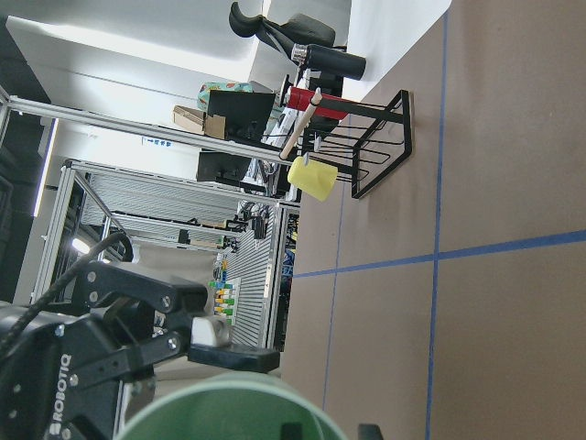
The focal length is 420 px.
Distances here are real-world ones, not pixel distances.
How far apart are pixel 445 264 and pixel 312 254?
63.6 cm

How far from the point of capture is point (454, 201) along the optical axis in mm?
580

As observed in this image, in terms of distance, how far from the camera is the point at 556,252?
1.333 ft

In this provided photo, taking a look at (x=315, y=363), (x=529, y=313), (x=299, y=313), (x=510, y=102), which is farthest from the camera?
(x=299, y=313)

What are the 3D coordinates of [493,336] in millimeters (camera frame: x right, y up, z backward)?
(223, -132, -469)

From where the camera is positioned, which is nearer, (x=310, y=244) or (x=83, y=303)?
(x=83, y=303)

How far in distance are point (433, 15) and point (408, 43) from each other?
0.103 meters

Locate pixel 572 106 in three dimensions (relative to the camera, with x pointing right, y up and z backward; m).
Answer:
(0.275, 0.110, -0.413)

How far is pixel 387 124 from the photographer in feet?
2.702

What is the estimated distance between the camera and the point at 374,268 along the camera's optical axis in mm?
796

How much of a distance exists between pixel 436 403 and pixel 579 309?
0.813 ft

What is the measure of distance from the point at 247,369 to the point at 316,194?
690 millimetres

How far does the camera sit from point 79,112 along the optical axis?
1.278 meters

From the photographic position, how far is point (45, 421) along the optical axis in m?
0.214

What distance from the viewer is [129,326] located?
230 millimetres

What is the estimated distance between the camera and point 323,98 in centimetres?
71.1

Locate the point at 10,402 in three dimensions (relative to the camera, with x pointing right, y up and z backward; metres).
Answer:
(-0.139, -0.090, -0.206)

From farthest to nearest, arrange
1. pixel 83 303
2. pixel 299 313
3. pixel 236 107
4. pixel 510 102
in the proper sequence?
pixel 236 107 > pixel 299 313 > pixel 510 102 > pixel 83 303

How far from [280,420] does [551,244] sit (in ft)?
1.180

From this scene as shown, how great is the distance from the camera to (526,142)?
1.532 ft

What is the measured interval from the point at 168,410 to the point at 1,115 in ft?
4.458
